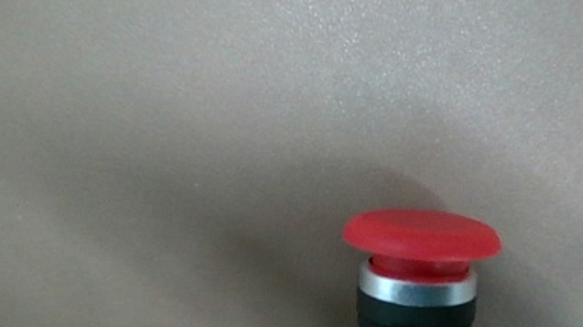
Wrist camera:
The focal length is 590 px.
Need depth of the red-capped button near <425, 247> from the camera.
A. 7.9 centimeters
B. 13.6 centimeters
B. 13.6 centimeters
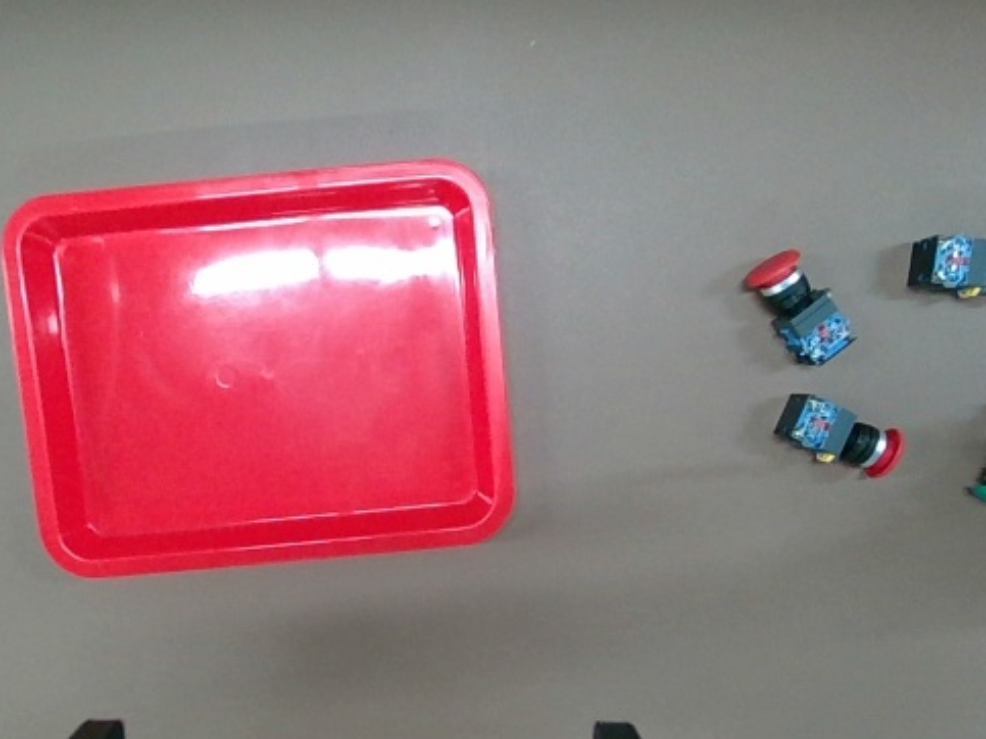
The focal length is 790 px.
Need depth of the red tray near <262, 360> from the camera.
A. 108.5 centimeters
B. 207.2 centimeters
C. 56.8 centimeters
C. 56.8 centimeters
